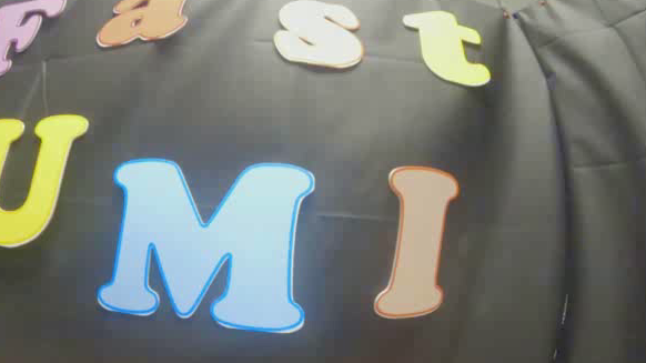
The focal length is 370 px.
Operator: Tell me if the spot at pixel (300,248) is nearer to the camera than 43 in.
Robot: Yes
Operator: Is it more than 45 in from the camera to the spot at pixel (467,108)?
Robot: No
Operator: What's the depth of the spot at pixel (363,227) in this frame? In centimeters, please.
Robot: Around 64.2 cm
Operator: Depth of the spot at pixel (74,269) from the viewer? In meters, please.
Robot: Around 0.492 m
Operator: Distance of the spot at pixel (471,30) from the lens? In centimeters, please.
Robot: Around 93.4 cm
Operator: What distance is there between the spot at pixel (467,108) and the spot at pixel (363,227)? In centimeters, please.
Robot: Around 43.7 cm
